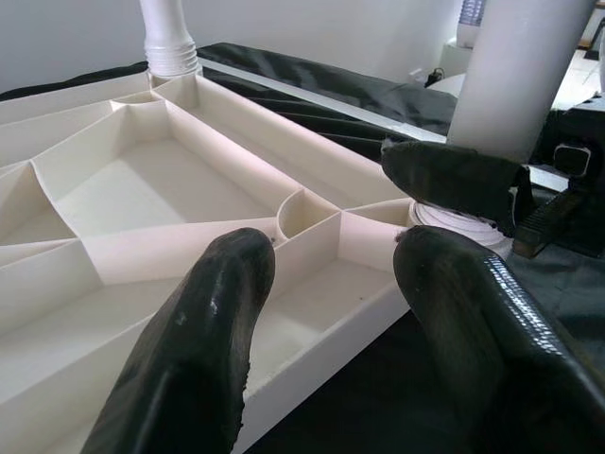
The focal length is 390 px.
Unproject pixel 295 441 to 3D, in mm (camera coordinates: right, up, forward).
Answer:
(-4, -85, 153)

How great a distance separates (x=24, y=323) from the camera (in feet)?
0.565

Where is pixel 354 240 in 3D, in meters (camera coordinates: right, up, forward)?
(0.026, -0.006, 0.204)

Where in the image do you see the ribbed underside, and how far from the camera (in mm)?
(142,188), 255 mm

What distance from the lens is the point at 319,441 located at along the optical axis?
15.3 cm

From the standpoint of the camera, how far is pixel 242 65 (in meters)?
0.481

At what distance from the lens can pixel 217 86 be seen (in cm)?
33.2

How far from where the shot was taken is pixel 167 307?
0.219ft

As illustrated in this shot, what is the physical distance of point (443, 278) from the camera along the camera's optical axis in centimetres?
7.6

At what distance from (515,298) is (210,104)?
323 millimetres

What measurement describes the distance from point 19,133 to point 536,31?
30.3 centimetres

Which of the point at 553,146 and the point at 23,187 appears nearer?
the point at 553,146

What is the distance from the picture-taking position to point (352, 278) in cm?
19.6

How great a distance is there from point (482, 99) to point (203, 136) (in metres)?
0.196

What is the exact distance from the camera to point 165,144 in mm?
298

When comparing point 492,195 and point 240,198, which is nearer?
point 492,195

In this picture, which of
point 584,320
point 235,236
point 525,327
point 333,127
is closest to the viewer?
point 525,327

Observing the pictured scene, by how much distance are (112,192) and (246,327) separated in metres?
0.209
